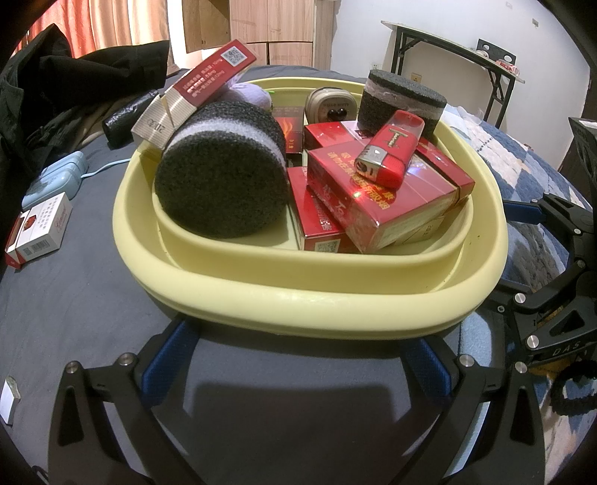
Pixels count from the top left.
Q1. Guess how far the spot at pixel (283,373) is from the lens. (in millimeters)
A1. Around 89mm

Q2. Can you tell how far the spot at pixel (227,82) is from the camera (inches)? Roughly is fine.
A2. Around 4in

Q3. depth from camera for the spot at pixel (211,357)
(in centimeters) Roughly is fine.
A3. Around 9cm

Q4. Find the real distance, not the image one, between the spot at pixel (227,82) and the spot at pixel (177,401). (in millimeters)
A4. Around 162mm

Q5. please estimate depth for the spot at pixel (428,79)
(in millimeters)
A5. Around 1193mm

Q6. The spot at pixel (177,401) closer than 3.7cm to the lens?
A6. No

